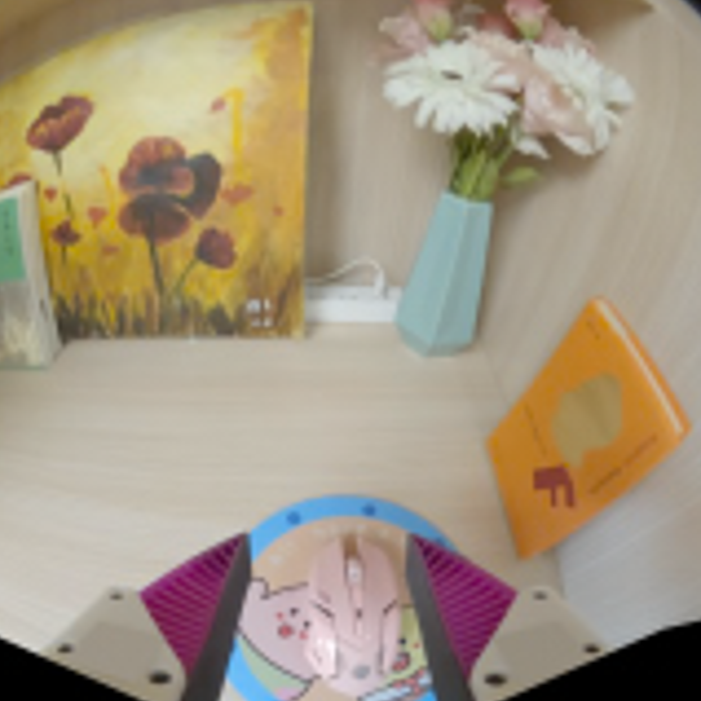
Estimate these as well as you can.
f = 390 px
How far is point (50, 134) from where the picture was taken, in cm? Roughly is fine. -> Maybe 28 cm.
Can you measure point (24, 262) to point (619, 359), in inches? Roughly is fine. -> I'd say 23 in.
